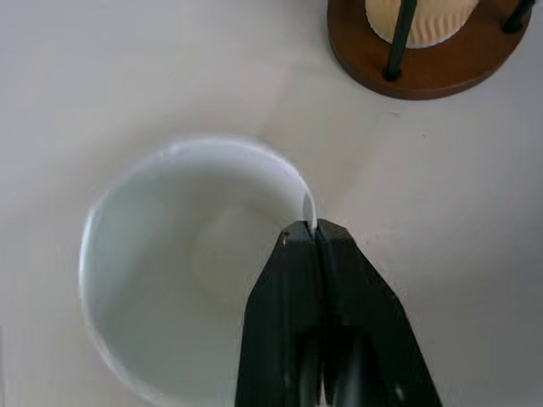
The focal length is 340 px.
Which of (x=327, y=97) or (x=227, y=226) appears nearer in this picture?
(x=227, y=226)

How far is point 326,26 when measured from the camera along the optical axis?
0.202 metres

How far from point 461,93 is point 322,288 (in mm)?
168

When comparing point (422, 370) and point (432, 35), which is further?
point (432, 35)

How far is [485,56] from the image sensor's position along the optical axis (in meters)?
0.173

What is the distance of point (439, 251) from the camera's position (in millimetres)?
164

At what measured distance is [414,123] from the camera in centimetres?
18.1

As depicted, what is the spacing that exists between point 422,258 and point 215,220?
0.103m

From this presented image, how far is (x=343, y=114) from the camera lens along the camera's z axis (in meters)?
0.188

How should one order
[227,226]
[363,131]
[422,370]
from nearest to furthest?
[422,370] → [227,226] → [363,131]

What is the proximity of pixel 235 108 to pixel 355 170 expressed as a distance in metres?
0.080

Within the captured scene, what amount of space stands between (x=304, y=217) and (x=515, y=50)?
0.581ft

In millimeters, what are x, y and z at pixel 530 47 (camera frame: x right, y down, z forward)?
(144, -88, 183)

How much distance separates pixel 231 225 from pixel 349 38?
0.126 m

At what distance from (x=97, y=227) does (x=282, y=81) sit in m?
0.142

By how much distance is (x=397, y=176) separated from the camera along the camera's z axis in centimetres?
17.6

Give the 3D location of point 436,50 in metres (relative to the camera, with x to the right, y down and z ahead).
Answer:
(0.090, -0.085, 0.180)

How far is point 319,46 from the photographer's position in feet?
0.656

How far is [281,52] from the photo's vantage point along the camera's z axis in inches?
8.00

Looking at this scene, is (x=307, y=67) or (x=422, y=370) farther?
(x=307, y=67)

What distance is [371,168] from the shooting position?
0.587ft

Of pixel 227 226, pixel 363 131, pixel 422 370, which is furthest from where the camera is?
pixel 363 131

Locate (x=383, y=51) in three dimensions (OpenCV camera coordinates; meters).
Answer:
(0.062, -0.086, 0.183)
